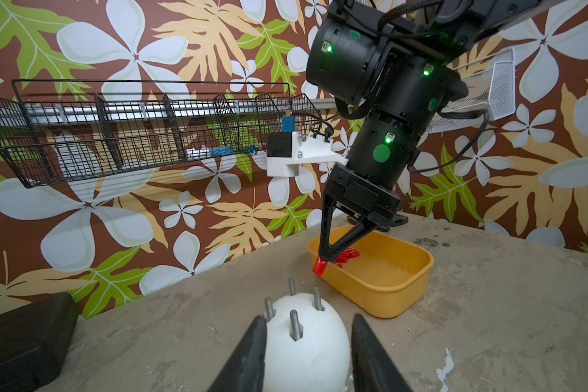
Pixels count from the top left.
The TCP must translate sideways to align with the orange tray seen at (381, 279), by 14.8 centimeters to the right.
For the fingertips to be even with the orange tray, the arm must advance 29.0 centimeters.
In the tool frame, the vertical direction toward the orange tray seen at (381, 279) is down.
